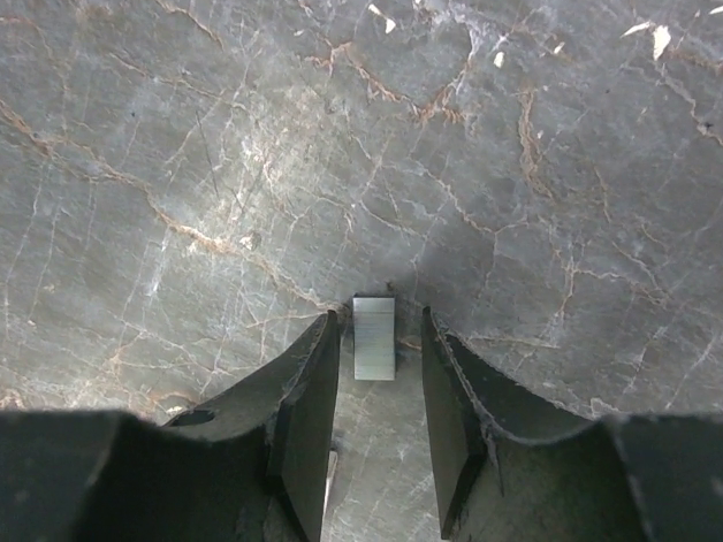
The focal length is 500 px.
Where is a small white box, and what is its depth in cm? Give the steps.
Position in the image: (374, 358)
Endpoints: (373, 297), (375, 379)
Size in the image = sqrt((375 - 373)^2 + (379 - 297)^2) = 82 px
Real size ≈ 2.7 cm
Distance = focal length * real size / size in the image = 500 * 2.7 / 82 = 16.5 cm
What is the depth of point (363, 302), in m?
0.153
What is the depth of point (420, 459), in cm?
16.3
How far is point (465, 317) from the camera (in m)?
0.151
